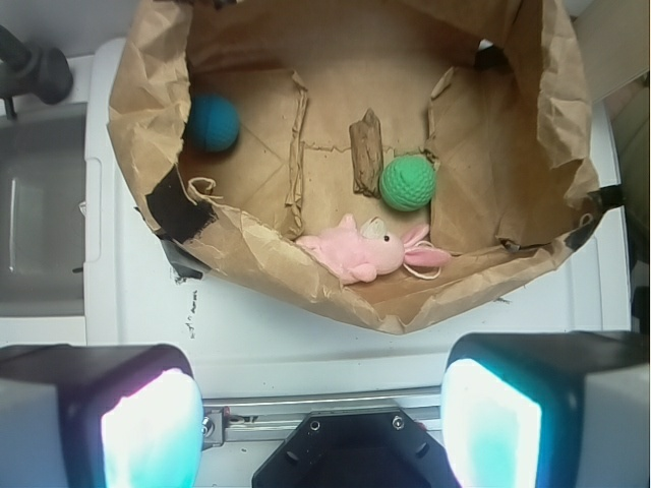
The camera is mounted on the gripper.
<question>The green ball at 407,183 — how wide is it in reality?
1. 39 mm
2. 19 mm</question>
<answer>1. 39 mm</answer>
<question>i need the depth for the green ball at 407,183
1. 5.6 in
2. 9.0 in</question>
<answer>2. 9.0 in</answer>
